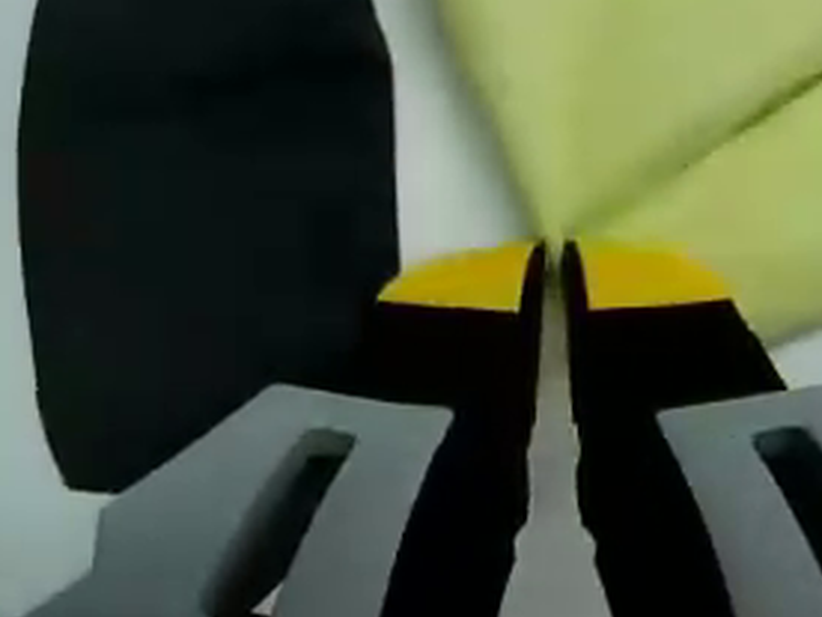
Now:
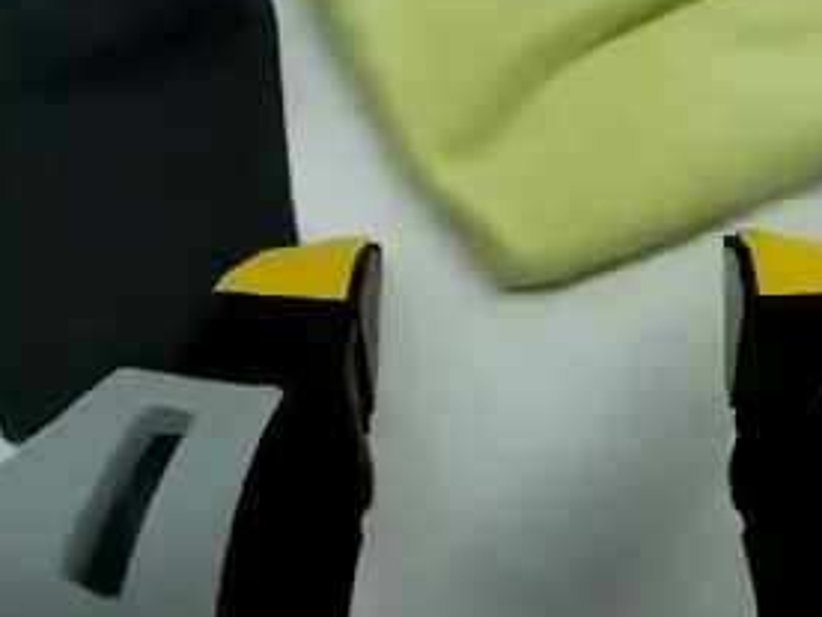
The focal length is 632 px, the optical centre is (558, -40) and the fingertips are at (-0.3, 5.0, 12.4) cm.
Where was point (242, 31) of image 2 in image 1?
[350, 66]
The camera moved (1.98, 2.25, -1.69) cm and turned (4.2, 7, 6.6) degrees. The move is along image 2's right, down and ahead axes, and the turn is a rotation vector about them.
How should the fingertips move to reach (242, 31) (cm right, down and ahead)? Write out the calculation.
Match in image 1: (350, 66)
Lens distortion: large, but it has little effect on this depth
Corrected for the turn = (350, 66) rotated by (-4.2, -7, -6.6) degrees = (274, 150)
Disparity in y = 150 - 31 = 119 px
Pixels from centre = 150 - (-40) = 190 px
Depth = (focal length * move down - pixels from centre * move ahead) / disparity = (632 * 2.25 - 190 * (-1.69)) / 119 = (1422 - (-321.1)) / 119 = 1743.1 / 119 = 14.6 cm
Right of the camera: about -8.1 cm
Down from the camera: about 1.8 cm
Offset = (right, down, depth) - fingertips = (-8.1, 1.8, 14.6) - (-0.3, 5.0, 12.4) = (-7.8, -3.2, 2.2) cm
Between the fingers? no
